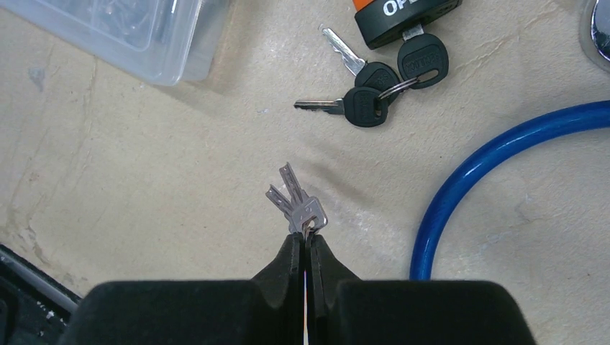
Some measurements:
What's the depth of pixel (592, 218) in this frame?
15.6 cm

Which is the more distant of pixel (235, 95) and pixel (7, 145)?
pixel (7, 145)

Which of pixel (535, 254) and pixel (523, 134) is at the front, depth-wise?
pixel (523, 134)

Pixel (235, 95) is how far from pixel (523, 134)?
15.7 cm

Guess how far pixel (410, 209) is from the lens.
18.1 cm

